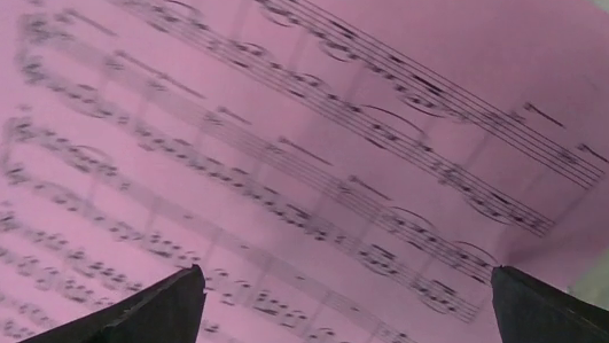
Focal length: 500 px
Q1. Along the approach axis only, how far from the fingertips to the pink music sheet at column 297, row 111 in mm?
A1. 40

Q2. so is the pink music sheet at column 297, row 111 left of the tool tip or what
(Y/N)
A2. Y.

